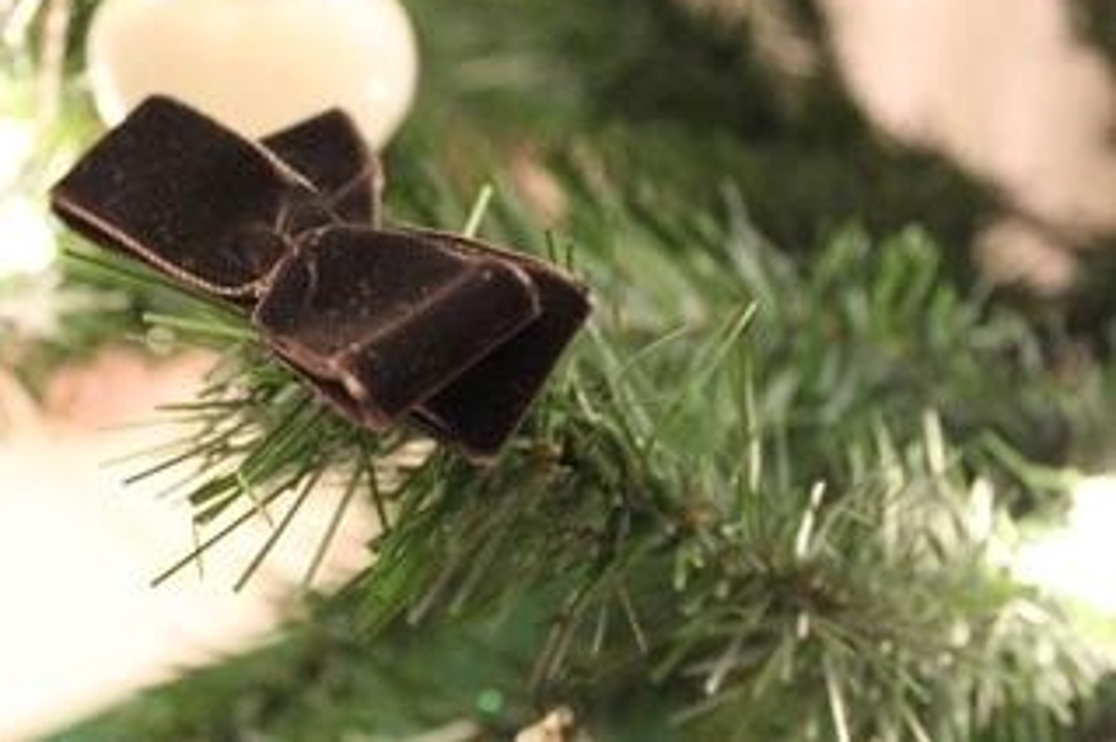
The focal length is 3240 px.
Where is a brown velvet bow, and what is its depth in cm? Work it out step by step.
Position in the image: (334, 267)
Endpoints: (96, 148), (544, 379)
Apparent size = √((544 − 96)² + (379 − 148)²) = 504 px
Actual size ≈ 7.6 cm
Depth = focal length × actual size / apparent size = 3240 × 7.6 / 504 = 48.9 cm
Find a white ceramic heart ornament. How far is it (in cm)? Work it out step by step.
Position in the image: (253, 36)
Endpoints: (92, 22), (414, 50)
Apparent size = √((414 − 92)² + (50 − 22)²) = 323 px
Actual size ≈ 5.9 cm
Depth = focal length × actual size / apparent size = 3240 × 5.9 / 323 = 59.2 cm
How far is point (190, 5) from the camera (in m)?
0.593
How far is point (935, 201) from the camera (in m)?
0.753
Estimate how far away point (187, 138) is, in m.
0.519
